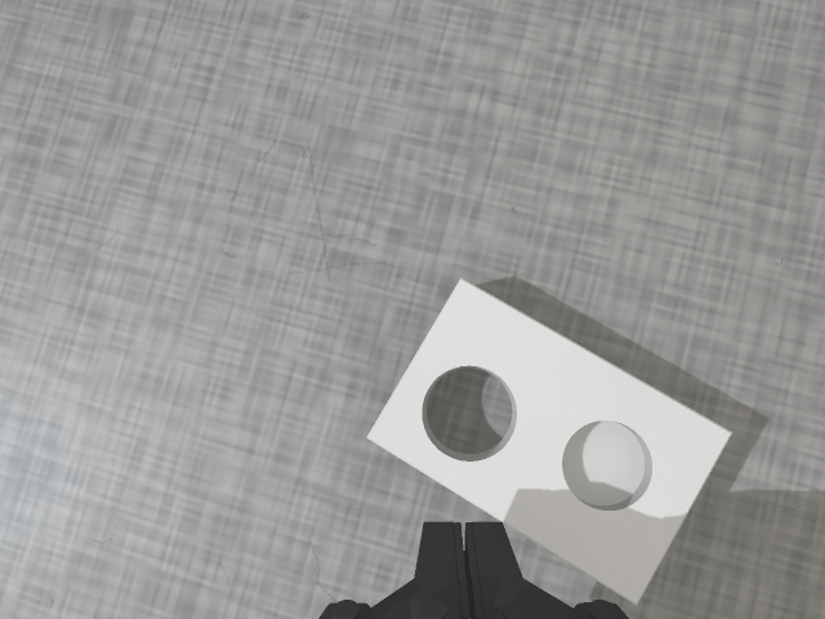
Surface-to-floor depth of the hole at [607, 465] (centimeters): 0.7 cm
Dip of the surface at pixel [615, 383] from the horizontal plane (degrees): 0°
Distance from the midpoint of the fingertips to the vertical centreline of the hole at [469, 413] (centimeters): 2.6 cm
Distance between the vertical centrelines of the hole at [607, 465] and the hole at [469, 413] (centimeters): 3.6 cm
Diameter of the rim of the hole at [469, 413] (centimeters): 2.4 cm
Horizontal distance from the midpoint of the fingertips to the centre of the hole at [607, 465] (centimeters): 3.7 cm
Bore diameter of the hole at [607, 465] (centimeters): 2.2 cm
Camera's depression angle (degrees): 82°
